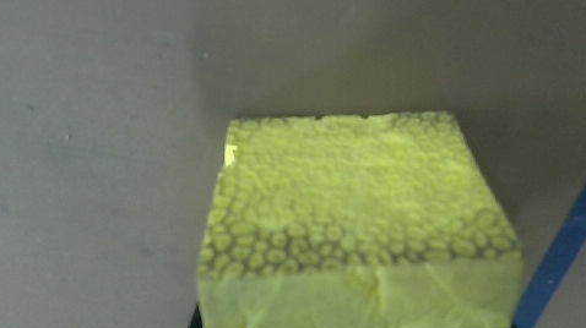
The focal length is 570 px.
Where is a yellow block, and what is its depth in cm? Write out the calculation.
Position in the image: (358, 261)
Edge pixels: (199, 257), (522, 257)
Apparent size = 522 - 199 = 323 px
Actual size ≈ 6.1 cm
Depth = focal length * actual size / apparent size = 570 * 6.1 / 323 = 10.8 cm
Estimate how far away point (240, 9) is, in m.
0.139
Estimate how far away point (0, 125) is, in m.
0.153
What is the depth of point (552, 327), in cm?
19.1
